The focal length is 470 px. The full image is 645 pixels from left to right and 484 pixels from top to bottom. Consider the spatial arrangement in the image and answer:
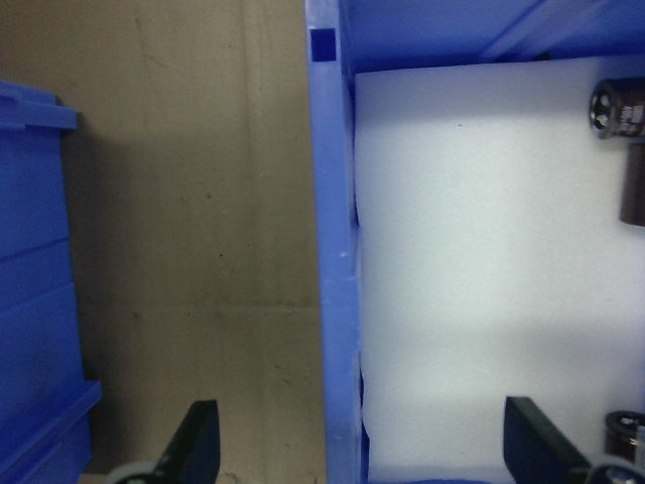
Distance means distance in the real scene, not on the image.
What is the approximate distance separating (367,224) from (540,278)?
0.11 m

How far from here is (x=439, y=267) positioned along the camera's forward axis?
295 mm

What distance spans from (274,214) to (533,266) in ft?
0.55

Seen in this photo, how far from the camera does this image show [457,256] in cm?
29.3

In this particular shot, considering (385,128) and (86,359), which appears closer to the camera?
(385,128)

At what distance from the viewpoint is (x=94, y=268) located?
321 millimetres

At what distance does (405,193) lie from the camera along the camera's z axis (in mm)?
288

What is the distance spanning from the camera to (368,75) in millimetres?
277

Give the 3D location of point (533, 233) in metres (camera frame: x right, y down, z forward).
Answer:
(0.128, -0.005, 0.287)

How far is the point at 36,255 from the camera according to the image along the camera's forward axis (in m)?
0.28

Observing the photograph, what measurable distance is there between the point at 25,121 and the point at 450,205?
0.827ft

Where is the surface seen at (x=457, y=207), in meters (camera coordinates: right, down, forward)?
(0.080, -0.021, 0.287)

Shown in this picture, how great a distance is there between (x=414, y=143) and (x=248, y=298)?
0.15 m

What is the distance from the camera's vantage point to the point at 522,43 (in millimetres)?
236

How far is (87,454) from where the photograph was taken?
341 mm

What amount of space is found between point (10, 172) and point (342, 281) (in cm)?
21.8

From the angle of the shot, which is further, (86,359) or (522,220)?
(86,359)

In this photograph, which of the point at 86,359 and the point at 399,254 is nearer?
the point at 399,254

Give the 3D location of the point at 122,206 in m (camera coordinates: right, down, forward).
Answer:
(-0.137, -0.023, 0.312)

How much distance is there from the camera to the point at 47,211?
29.6cm

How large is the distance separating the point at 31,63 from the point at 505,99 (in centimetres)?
29.8
